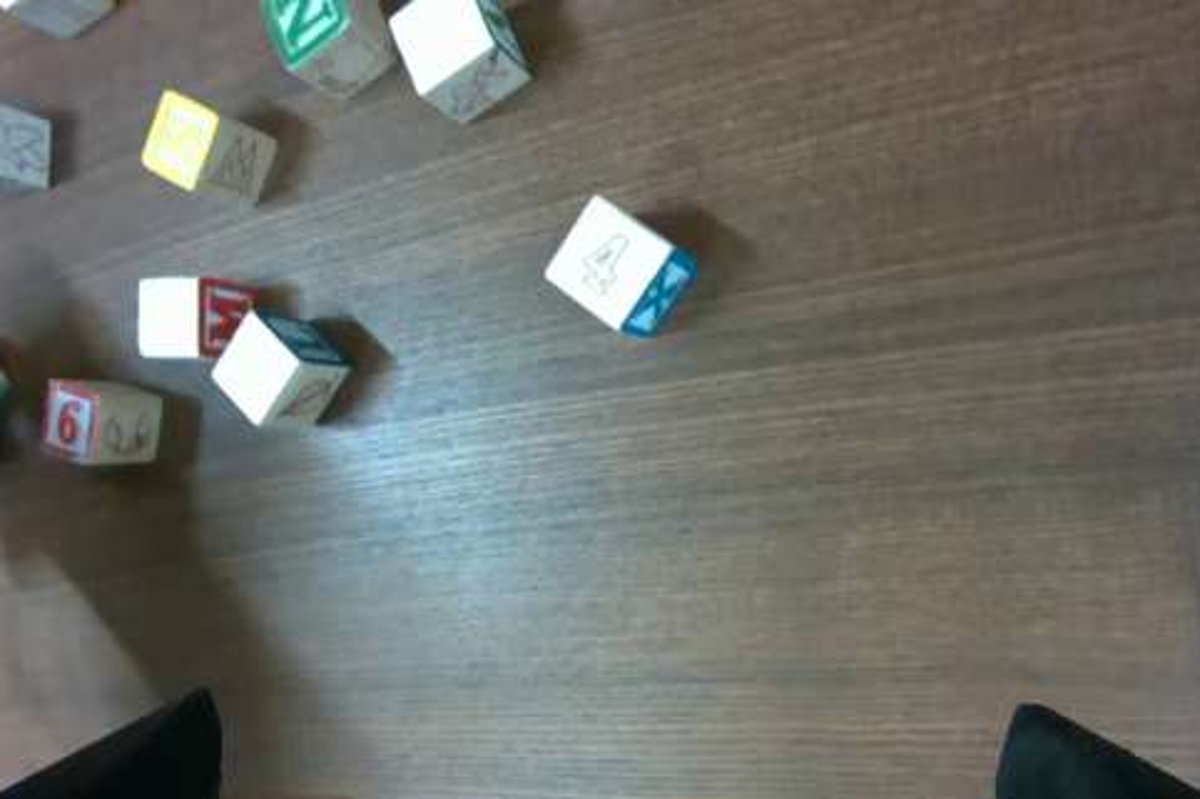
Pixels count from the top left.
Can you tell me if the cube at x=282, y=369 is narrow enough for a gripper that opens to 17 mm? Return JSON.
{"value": false}

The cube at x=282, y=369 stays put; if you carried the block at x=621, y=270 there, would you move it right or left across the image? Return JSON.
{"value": "left"}

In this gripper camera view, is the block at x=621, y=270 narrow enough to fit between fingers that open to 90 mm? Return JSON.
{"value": true}

